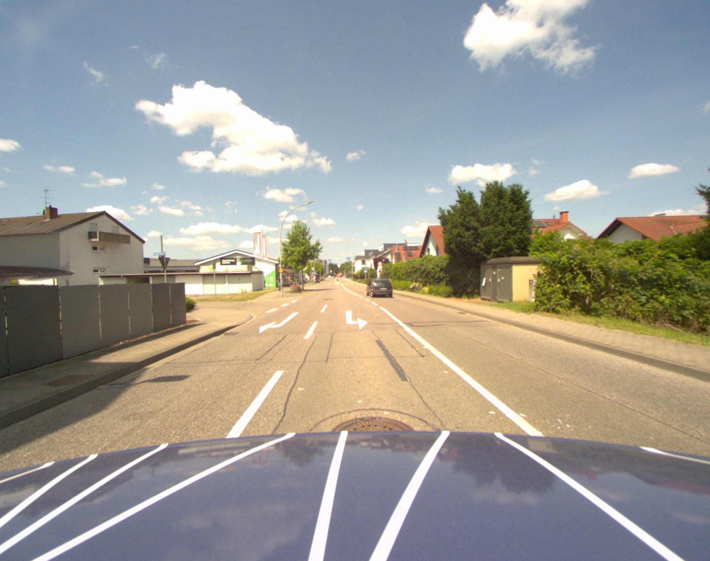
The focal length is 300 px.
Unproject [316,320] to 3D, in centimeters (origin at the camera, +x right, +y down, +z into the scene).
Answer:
(-154, 162, 1206)

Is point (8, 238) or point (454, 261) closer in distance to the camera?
point (454, 261)

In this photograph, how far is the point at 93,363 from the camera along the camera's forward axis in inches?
234

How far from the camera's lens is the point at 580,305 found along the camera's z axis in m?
10.5

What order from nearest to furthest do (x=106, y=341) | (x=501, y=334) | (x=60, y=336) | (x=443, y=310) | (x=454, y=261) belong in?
(x=60, y=336), (x=106, y=341), (x=501, y=334), (x=443, y=310), (x=454, y=261)

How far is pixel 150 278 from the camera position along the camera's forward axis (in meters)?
32.6

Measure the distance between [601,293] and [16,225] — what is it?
57259mm

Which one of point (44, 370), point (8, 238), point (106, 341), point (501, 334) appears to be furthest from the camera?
point (8, 238)

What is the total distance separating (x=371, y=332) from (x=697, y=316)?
10.5m

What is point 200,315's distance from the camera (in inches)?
578

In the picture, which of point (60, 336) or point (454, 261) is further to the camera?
point (454, 261)

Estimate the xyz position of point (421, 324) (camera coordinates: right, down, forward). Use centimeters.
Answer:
(232, 152, 1053)

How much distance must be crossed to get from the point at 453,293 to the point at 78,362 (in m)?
18.1

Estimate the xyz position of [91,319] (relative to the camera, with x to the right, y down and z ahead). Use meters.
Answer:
(-5.66, 0.85, 6.27)

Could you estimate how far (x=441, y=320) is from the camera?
1146cm

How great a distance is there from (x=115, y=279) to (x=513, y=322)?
38947mm

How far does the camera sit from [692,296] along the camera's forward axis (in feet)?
33.0

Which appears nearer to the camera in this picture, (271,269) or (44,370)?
(44,370)

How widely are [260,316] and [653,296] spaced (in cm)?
1460

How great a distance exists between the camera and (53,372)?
5.37m

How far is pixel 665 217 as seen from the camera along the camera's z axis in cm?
3595

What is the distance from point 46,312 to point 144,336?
2.76 metres

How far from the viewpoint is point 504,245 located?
15715 mm
